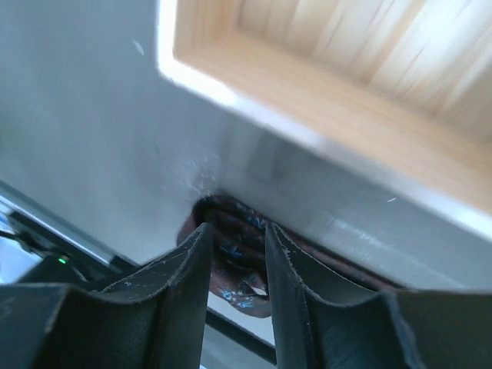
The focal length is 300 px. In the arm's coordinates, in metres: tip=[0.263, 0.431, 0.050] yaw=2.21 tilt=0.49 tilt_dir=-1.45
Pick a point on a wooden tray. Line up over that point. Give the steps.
Wooden tray: at (378, 84)
Spot straight below the gripper: (265, 188)
Offset right in the image ≈ 0.046 m
Offset up in the image ≈ 0.068 m
Image right, in the arm's axes = (cos(yaw), sin(yaw)) = (cos(2.21), sin(2.21)) = (-0.597, 0.803)
Image up, in the arm's axes = (-sin(yaw), cos(yaw)) = (-0.803, -0.597)
Move = offset right × image right + offset up × image up = 0.046 × (-0.597, 0.803) + 0.068 × (-0.803, -0.597) = (-0.082, -0.004) m
Goal = tip + move = (0.263, 0.431) + (-0.082, -0.004) = (0.181, 0.427) m
Length of the move = √((-0.082)² + (-0.004)²) = 0.082 m
Lined up before moving (within 0.02 m)? 0.082 ≥ 0.02, so no
